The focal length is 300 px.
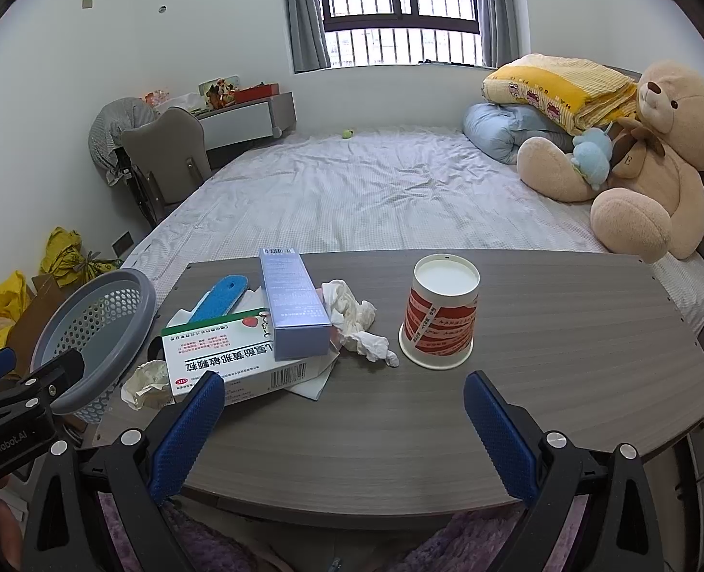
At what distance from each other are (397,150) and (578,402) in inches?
45.26

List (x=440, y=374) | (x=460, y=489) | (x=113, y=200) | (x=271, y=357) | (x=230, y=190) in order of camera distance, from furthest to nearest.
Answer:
(x=113, y=200), (x=230, y=190), (x=440, y=374), (x=271, y=357), (x=460, y=489)

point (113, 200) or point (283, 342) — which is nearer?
point (283, 342)

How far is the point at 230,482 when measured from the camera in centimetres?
18.1

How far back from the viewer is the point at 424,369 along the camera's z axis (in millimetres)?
253

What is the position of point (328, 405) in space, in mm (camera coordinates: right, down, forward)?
(-20, 100, 234)

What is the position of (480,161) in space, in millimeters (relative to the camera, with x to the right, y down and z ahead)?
(507, -494, 1017)

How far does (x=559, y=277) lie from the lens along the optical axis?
0.329m

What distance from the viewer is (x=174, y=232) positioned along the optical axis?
2.423 feet

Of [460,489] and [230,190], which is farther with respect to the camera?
[230,190]

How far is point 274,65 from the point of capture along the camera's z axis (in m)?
1.393

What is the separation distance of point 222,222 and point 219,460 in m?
0.677

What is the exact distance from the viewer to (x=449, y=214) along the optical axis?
666 mm

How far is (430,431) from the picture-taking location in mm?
207

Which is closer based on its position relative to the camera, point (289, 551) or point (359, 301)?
point (359, 301)

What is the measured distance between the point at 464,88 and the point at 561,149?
0.826 m

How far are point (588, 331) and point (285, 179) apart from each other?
93.7cm

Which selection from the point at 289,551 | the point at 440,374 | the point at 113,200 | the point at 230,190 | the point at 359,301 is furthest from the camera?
the point at 113,200

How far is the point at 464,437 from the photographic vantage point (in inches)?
7.84

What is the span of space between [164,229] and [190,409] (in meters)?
0.895

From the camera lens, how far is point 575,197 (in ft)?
2.352

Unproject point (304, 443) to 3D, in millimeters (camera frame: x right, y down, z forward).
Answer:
(-37, 124, 208)

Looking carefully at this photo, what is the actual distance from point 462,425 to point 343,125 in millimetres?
1776
